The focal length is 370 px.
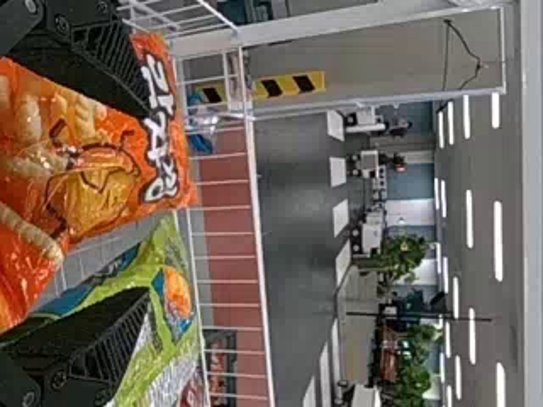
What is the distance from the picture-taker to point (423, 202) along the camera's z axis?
12018 millimetres

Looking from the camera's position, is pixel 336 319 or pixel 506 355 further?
pixel 336 319

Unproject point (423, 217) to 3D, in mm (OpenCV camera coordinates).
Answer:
(5095, 484, 12035)

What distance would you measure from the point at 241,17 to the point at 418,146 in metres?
11.566

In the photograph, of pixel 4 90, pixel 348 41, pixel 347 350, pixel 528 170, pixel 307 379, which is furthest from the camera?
pixel 347 350

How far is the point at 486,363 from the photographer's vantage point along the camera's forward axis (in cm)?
654.2

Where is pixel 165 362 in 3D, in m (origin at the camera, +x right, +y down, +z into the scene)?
(-0.086, 0.130, 0.306)

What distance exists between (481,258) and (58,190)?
802.2 centimetres

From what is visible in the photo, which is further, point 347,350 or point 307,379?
point 347,350

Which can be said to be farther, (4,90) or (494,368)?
(494,368)

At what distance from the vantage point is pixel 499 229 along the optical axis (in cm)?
574.2

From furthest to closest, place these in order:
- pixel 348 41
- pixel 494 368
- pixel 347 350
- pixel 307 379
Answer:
pixel 347 350 > pixel 494 368 > pixel 307 379 > pixel 348 41

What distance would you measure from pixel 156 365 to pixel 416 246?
9380mm

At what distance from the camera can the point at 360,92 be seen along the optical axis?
1958 millimetres

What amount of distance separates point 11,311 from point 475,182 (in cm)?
826.5

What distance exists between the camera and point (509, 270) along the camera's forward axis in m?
5.262

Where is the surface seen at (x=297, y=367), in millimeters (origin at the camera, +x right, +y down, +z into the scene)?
(324, 1992, 4451)

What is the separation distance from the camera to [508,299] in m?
5.297

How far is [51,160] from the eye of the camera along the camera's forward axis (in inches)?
7.85

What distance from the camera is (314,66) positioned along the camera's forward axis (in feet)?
6.495

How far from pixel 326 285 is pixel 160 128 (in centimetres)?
612.3

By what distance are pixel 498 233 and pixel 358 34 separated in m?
5.320

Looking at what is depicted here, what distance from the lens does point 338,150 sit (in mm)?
7711
